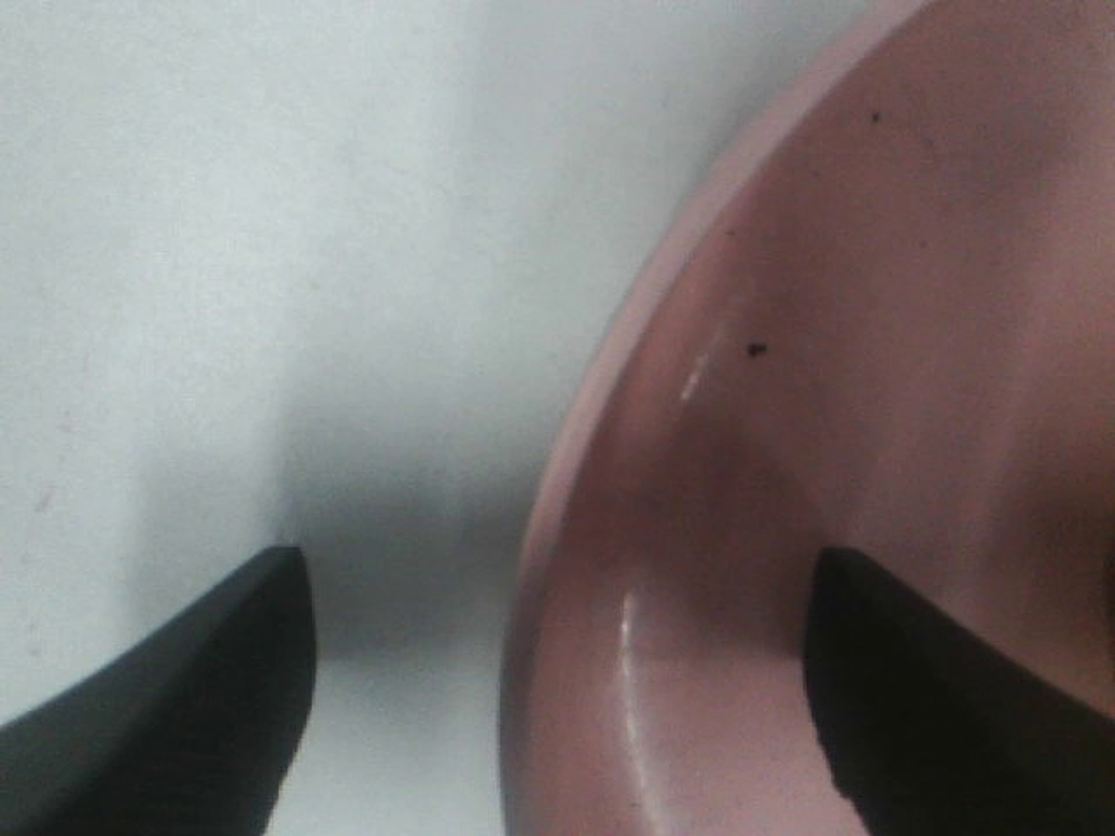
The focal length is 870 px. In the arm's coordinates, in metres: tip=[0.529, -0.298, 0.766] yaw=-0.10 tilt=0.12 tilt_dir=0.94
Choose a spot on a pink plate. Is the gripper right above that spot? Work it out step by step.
Pink plate: at (610, 403)
Spot straight below the gripper: (558, 611)
Gap right in the picture ≈ 0.006 m
Gap up in the picture ≈ 0.030 m
Picture right, in the arm's axes = (cos(yaw), sin(yaw)) = (cos(-0.10), sin(-0.10)) = (0.995, -0.100)
Picture up, in the arm's axes = (-sin(yaw), cos(yaw)) = (0.100, 0.995)
Move = gap right × picture right + gap up × picture up = 0.006 × (0.995, -0.100) + 0.030 × (0.100, 0.995) = (0.009, 0.029) m
Target = tip + move = (0.529, -0.298) + (0.009, 0.029) = (0.538, -0.269) m
Distance to move = √(0.009² + 0.029²) = 0.030 m
Lined up (within 0.02 m)? 0.030 ≥ 0.02, so no
